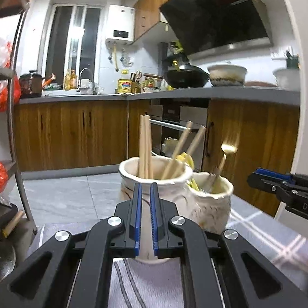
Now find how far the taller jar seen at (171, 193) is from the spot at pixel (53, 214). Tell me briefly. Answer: approx 110.8 centimeters
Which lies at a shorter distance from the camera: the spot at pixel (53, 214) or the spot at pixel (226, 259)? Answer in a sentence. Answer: The spot at pixel (226, 259) is in front.
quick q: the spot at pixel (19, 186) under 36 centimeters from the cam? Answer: no
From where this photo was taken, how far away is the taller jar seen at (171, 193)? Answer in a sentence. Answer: The depth is 16.9 centimeters.
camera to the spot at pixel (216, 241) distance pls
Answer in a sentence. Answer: It's roughly 7.4 centimeters from the lens.
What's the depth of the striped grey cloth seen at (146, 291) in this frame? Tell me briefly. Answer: Somewhere near 15.2 centimeters.
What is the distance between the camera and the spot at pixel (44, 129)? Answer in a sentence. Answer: I'd estimate 127.2 centimeters.
